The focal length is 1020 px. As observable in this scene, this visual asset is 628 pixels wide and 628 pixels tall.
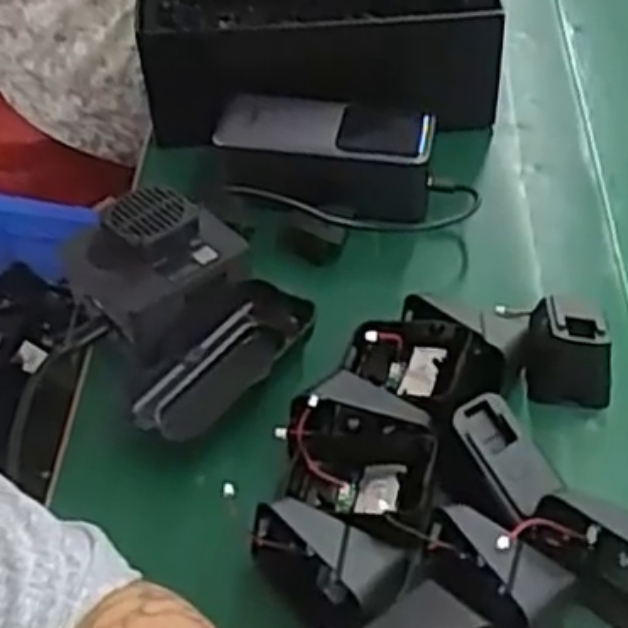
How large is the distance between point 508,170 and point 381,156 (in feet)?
0.36

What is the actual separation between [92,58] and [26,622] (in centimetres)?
81.7

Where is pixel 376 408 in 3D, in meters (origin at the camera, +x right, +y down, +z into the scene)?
(0.030, 0.045, 0.481)

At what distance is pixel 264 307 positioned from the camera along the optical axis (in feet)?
1.83

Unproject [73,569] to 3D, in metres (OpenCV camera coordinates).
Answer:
(-0.078, 0.083, 0.342)

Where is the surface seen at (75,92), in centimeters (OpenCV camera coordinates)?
(-24.3, -22.7, 106.7)

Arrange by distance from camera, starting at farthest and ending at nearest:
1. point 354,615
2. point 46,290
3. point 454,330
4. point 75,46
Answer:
point 75,46, point 46,290, point 454,330, point 354,615

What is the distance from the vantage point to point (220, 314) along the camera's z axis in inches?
21.84

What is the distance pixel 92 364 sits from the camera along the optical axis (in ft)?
1.77

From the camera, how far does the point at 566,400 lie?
1.741ft

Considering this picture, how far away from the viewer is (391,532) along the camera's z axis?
0.44 metres

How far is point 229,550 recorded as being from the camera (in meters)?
0.50

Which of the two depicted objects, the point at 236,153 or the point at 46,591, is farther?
the point at 236,153

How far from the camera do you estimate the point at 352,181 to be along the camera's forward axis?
0.62 metres

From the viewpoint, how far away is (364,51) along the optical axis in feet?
2.27

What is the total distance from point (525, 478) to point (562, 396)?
0.08 meters

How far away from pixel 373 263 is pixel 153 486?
181mm

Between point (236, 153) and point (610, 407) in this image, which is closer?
point (610, 407)

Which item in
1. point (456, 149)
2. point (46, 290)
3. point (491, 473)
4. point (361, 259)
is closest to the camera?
point (491, 473)

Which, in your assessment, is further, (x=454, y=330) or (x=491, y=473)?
(x=454, y=330)

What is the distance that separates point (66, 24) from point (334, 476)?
0.70 m

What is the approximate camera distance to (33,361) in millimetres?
839

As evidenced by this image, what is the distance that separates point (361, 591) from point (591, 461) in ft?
0.52
